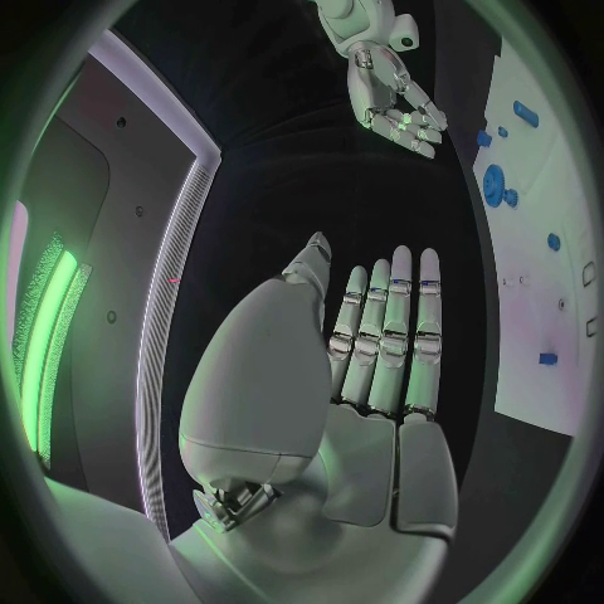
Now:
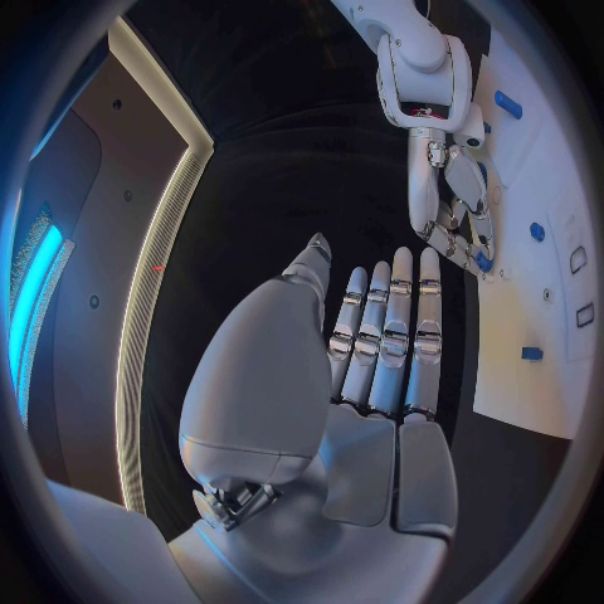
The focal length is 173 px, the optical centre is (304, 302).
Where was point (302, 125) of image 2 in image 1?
[309, 127]
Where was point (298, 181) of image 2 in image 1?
[310, 186]
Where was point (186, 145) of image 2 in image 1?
[194, 156]
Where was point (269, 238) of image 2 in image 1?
[285, 245]
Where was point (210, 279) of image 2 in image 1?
[227, 289]
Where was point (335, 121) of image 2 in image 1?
[342, 121]
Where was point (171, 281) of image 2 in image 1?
[187, 292]
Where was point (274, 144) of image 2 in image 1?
[283, 149]
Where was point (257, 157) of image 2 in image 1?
[266, 164]
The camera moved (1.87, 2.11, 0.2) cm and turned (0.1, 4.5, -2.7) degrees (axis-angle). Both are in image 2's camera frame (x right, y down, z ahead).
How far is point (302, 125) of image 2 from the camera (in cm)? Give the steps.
Match in image 1: (309, 127)
Lens distortion: small
With the camera's turn undone = (309, 127) rotated by (-0.1, -4.5, 2.7) degrees = (304, 128)
Shift in y = 128 - 125 = 3 px, too small to triangulate
Estimated depth: about 87.4 cm
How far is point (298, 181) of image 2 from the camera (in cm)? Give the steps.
Match in image 1: (310, 186)
Lens distortion: too large to triangulate
Estimated depth: about 76.1 cm
